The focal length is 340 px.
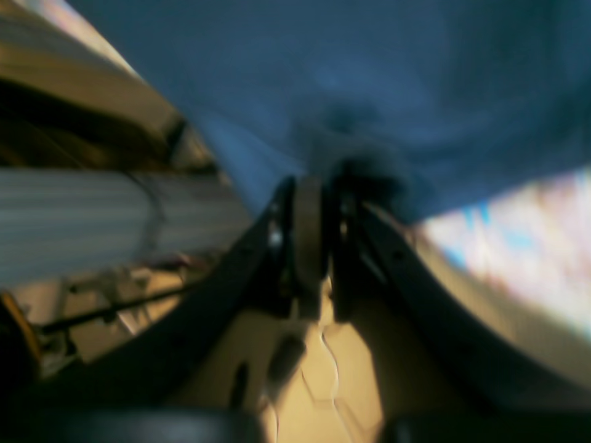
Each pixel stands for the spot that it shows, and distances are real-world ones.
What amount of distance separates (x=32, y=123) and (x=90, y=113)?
21.3 cm

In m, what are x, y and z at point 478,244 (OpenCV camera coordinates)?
(0.092, 0.012, 0.162)

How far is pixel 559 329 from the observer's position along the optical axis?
144 millimetres

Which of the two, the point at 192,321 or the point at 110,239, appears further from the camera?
the point at 110,239

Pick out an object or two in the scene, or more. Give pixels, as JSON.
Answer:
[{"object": "t-shirt", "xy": [417, 74]}]

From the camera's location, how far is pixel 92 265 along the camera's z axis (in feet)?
0.87

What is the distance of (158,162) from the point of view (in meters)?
1.23

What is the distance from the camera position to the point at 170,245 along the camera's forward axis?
0.31 metres

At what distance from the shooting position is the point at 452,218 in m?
0.17

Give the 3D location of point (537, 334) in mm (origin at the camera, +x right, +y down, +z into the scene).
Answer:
(114, 53, 149)

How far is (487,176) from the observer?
0.14 metres

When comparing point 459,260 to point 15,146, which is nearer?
point 459,260

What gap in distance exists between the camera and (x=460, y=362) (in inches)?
2.02

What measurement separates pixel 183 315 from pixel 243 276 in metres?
0.01

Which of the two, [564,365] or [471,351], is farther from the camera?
[564,365]

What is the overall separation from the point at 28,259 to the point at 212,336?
0.772ft

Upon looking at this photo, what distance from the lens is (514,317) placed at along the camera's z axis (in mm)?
155

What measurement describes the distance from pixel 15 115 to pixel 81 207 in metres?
0.85
